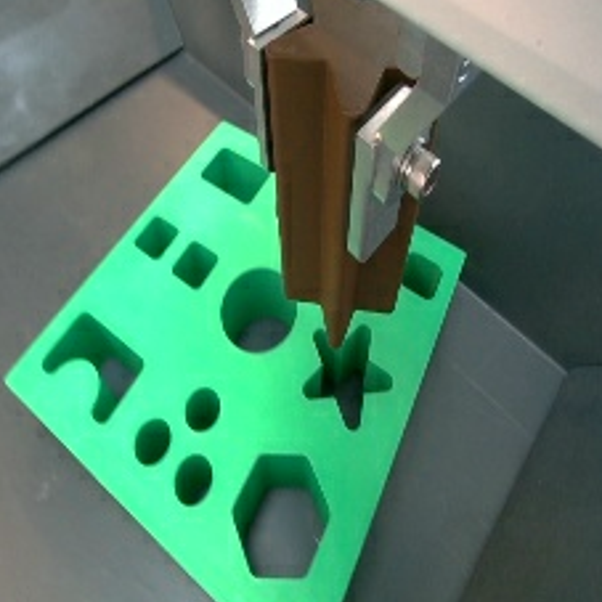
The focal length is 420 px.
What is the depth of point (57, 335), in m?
0.278
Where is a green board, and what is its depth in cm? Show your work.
Location: (152, 375)
Edges: (81, 286), (393, 456)
Size in the image = √((393 - 81)² + (456 - 286)²) = 355 px
Physical size ≈ 23.1 cm
Depth = focal length · physical size / size in the image = 420 · 23.1 / 355 = 27.3 cm
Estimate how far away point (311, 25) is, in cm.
12.9
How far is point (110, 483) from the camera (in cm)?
23.3
